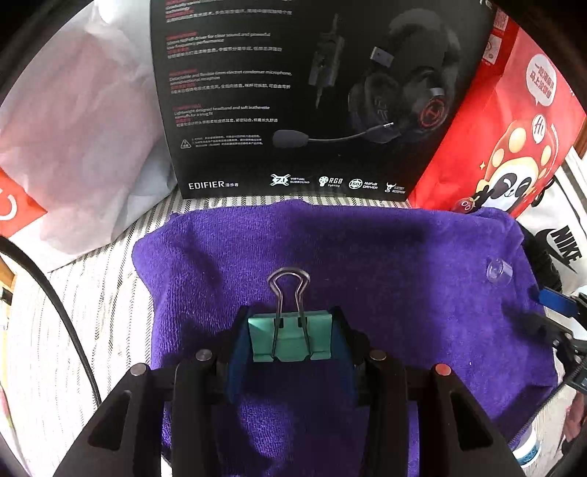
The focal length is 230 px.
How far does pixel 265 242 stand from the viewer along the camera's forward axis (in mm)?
128

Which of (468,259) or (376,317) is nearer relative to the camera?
(376,317)

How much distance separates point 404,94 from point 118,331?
0.798 feet

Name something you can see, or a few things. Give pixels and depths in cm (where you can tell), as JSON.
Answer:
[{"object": "purple towel", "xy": [385, 257], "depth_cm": 15.2}, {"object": "wire handle", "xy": [289, 290]}, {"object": "green clip", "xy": [290, 339], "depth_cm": 10.8}, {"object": "black headset box", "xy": [312, 92], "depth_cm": 10.5}]

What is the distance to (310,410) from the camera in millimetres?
101

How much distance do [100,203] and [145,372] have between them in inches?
4.45

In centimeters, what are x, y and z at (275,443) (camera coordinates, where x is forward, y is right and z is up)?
(8.9, -0.8, -10.1)

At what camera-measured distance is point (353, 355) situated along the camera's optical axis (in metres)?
0.073

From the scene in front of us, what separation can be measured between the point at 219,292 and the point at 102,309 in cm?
9.6

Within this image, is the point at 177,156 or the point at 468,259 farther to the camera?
the point at 468,259

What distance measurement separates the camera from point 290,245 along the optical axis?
0.436 ft

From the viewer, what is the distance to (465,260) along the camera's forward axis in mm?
165

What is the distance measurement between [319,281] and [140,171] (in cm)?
14.8

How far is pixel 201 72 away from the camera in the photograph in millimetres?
85

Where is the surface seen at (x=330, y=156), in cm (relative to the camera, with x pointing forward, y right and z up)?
(14.9, 2.9, 7.0)

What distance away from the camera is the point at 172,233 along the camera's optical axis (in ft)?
0.354

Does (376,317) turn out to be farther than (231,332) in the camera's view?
Yes

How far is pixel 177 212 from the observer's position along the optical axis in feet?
0.537
